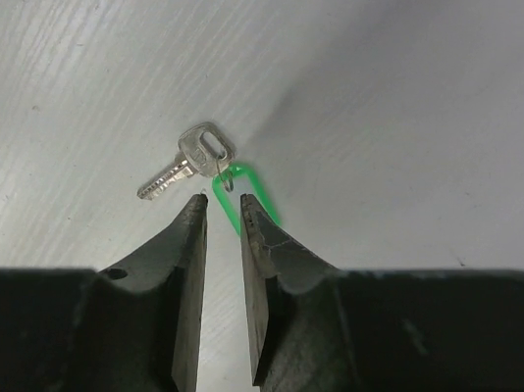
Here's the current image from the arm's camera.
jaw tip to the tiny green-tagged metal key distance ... 0.04 m
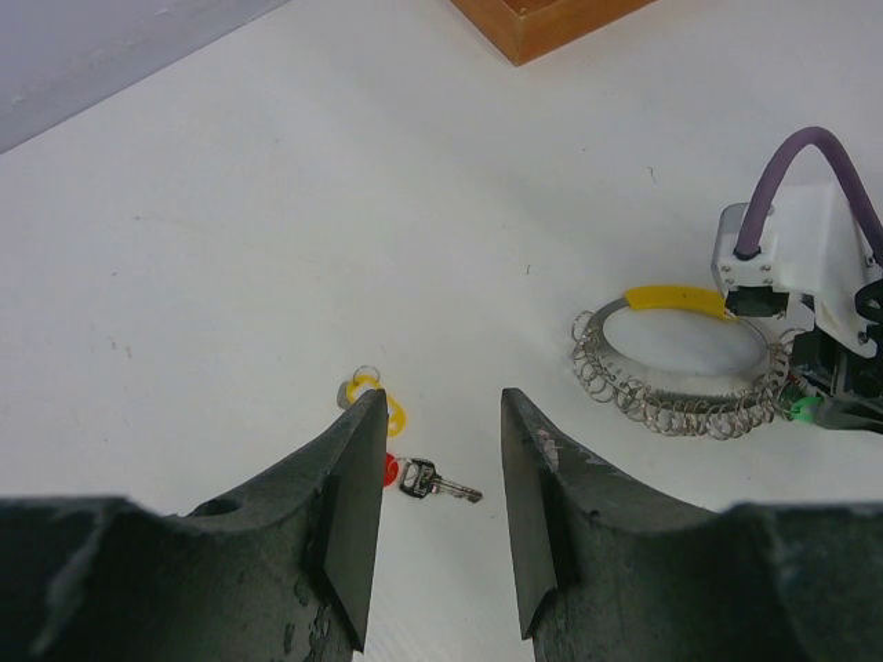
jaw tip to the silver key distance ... 0.20 m
